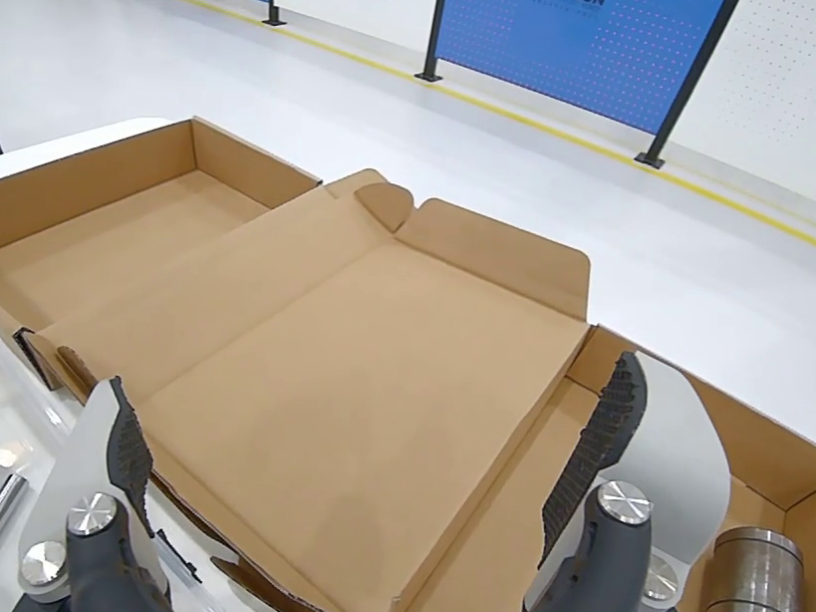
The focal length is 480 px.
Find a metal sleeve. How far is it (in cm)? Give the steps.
Location: (752, 593)
Edges: (702, 596), (802, 597)
Size in pixels = sqrt((802 - 702)^2 + (597 - 596)^2) = 100 px
Real size: about 5.8 cm
Depth = focal length * real size / size in pixels = 480 * 5.8 / 100 = 27.8 cm
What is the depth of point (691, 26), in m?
2.00
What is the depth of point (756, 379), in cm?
144.5
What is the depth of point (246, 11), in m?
3.44
